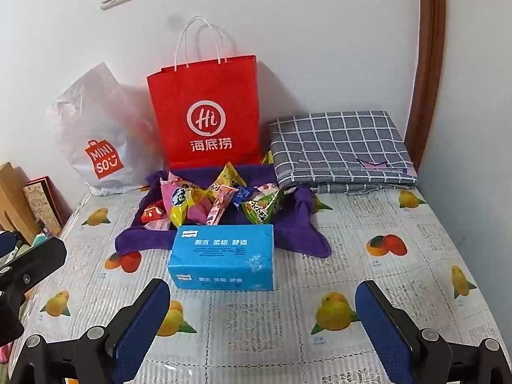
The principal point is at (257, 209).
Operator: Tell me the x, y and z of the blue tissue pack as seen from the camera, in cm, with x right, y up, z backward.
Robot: (-7.5, -6.1, -34.2)
